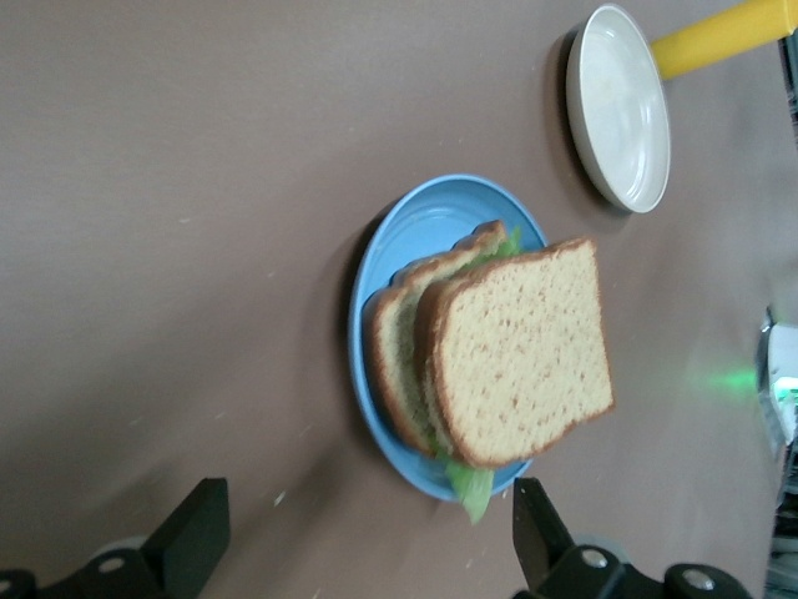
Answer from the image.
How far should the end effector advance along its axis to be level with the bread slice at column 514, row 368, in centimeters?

That'd be 10.5 centimeters.

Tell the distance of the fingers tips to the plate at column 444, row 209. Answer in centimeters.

I'd put it at 19.5 centimeters.

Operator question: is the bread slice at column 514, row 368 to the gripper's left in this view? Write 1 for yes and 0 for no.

0

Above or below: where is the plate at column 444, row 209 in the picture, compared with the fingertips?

The plate at column 444, row 209 appears above the fingertips in the picture.

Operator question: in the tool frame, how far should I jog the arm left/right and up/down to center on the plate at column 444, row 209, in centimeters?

Go 3.7 centimeters to the right and 11.1 centimeters up.

